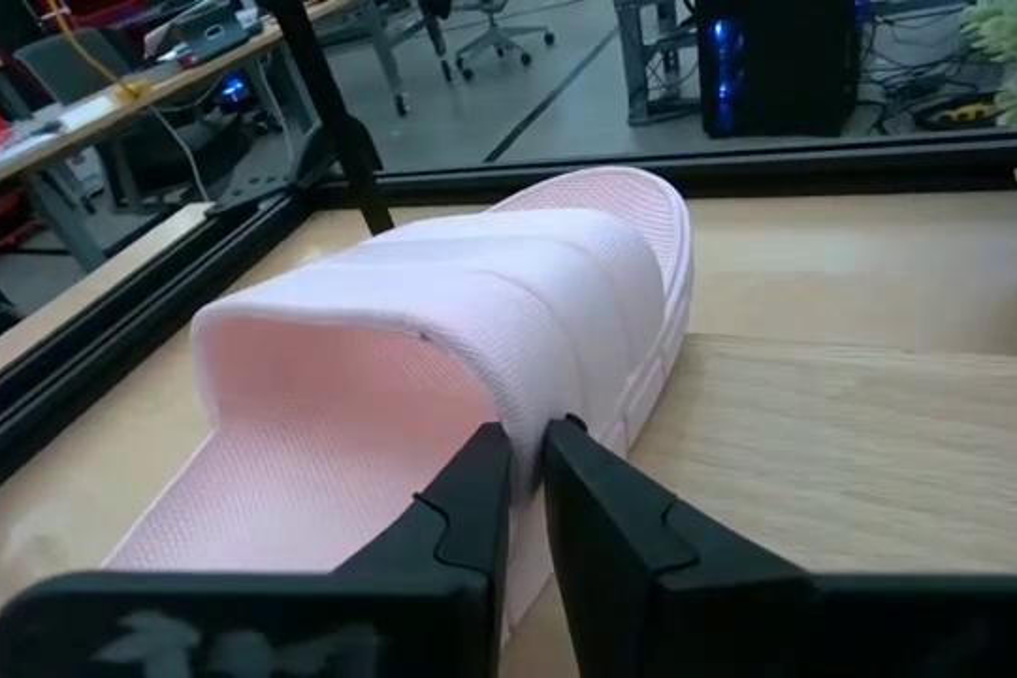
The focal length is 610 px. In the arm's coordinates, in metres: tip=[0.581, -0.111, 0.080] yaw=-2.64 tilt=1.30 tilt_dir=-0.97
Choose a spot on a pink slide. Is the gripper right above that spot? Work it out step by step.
Pink slide: at (503, 313)
Spot straight below the gripper: (524, 445)
Offset right in the image ~ 0.002 m
Offset up in the image ~ 0.017 m
Image right, in the arm's axes = (cos(yaw), sin(yaw)) = (cos(-2.64), sin(-2.64)) = (-0.877, -0.481)
Image up, in the arm's axes = (-sin(yaw), cos(yaw)) = (0.481, -0.877)
Move = offset right * image right + offset up * image up = 0.002 * (-0.877, -0.481) + 0.017 * (0.481, -0.877) = (0.006, -0.016) m
Goal = tip + move = (0.581, -0.111) + (0.006, -0.016) = (0.587, -0.127) m
Length of the move = sqrt(0.006**2 + (-0.016)**2) = 0.017 m
Lined up (within 0.02 m)? 0.017 < 0.02, so yes
